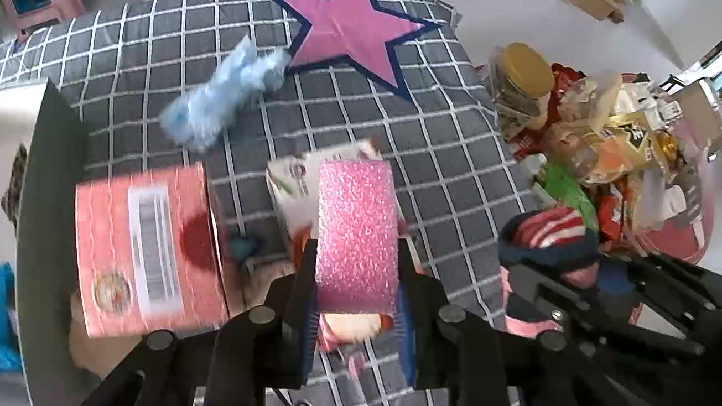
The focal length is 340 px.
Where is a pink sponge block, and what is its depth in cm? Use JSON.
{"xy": [358, 280], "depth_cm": 9.5}
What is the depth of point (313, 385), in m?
0.25
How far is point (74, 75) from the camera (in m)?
0.29
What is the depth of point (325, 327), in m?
0.22
